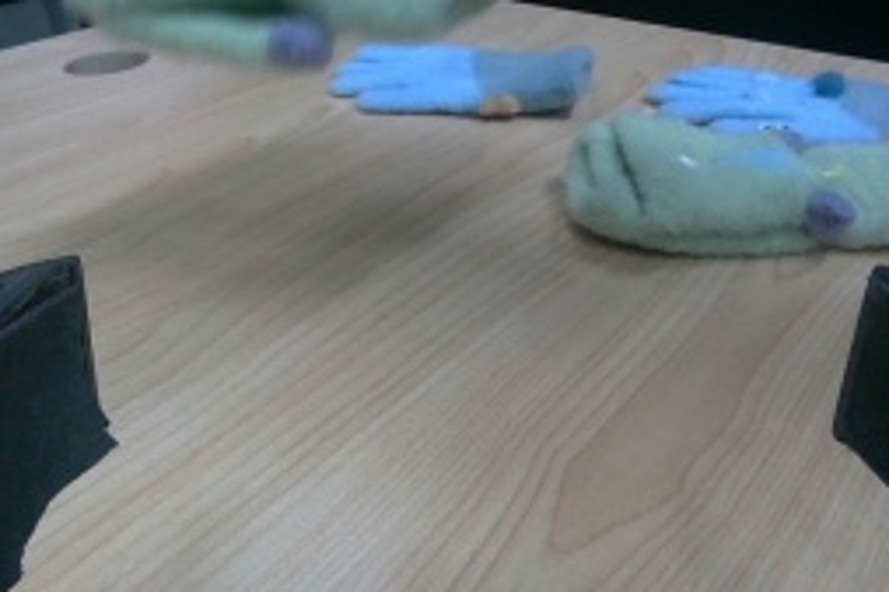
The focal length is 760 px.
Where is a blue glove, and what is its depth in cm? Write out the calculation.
Location: (428, 78)
Opposite edges: (334, 82), (586, 82)
Apparent span = 586 - 334 = 252 px
True span: about 12.5 cm
Distance from the camera = focal length * true span / apparent span = 760 * 12.5 / 252 = 37.7 cm
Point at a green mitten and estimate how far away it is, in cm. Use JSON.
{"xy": [680, 187], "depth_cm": 24.5}
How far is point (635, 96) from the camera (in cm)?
37.0
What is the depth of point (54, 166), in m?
0.329
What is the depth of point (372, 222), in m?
0.275
